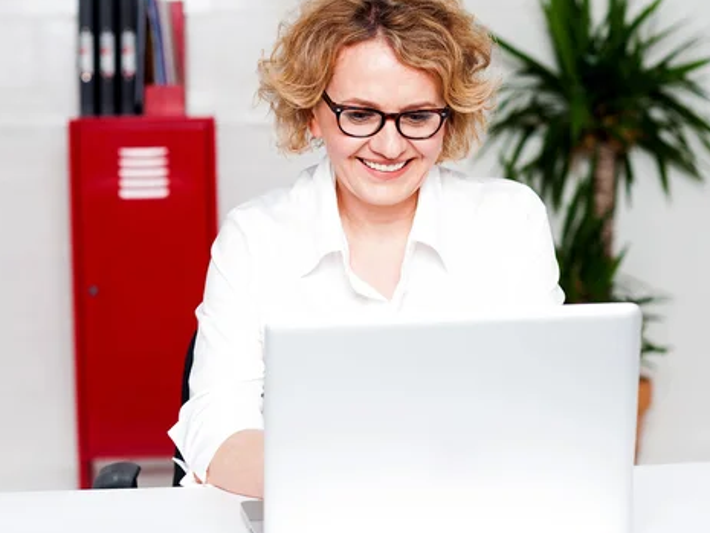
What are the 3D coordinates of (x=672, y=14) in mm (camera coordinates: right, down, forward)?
(1028, -815, 4216)

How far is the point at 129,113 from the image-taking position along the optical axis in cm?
390

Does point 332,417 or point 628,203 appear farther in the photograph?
point 628,203

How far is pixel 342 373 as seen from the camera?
1396mm

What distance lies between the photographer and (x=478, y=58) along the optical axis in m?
2.21

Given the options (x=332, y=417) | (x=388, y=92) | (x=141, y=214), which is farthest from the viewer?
(x=141, y=214)

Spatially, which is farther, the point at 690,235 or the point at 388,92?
the point at 690,235

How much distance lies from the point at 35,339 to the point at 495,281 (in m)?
2.38

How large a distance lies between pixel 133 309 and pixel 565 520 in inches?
103

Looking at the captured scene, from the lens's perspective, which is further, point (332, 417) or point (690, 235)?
point (690, 235)

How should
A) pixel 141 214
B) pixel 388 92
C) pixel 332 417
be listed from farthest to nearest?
pixel 141 214
pixel 388 92
pixel 332 417

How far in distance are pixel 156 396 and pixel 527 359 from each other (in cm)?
273

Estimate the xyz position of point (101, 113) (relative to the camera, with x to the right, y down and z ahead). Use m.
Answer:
(-0.77, -0.46, 3.93)

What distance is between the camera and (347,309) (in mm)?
2178

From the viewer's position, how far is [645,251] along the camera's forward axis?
429 centimetres

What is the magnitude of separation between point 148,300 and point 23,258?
50cm

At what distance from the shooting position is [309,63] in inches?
82.1

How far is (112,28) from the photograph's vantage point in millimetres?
3861

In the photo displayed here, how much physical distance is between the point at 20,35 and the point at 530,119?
162 centimetres

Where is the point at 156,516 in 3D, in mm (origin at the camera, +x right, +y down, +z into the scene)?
(-249, 314, 1632)

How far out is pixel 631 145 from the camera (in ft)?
13.5

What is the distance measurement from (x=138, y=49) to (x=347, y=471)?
8.74 feet

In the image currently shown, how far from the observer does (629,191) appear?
13.8ft
